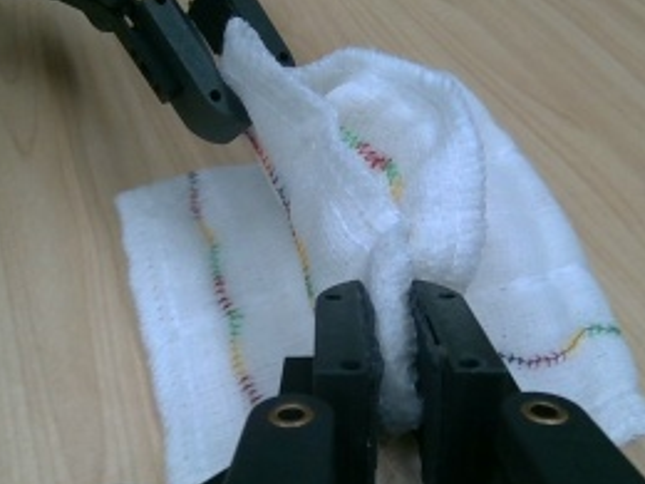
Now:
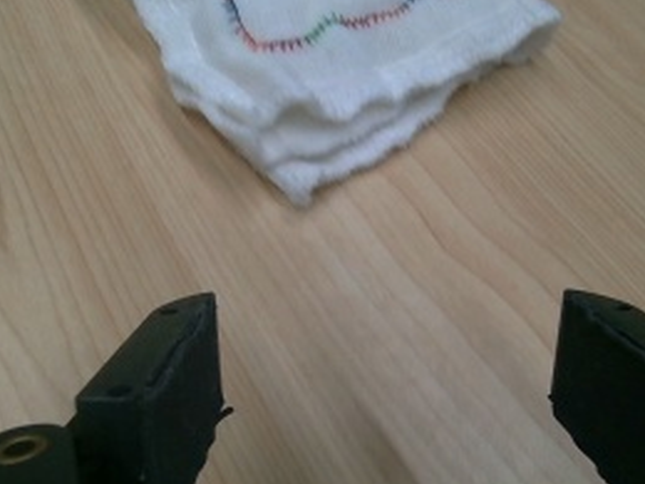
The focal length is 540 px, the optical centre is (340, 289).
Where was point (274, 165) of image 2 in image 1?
hidden
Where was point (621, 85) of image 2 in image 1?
out of view
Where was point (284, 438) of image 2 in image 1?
out of view
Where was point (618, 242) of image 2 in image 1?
out of view
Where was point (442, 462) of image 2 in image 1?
out of view
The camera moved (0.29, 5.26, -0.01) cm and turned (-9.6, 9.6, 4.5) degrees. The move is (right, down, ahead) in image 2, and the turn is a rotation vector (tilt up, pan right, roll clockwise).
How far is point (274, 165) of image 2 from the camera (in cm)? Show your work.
Same point in image 1: hidden, so can't triangulate
Depth by eye ≈ 15.7 cm
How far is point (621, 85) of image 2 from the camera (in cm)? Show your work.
Same point in image 1: out of view, so can't triangulate
Depth by eye ≈ 21.2 cm
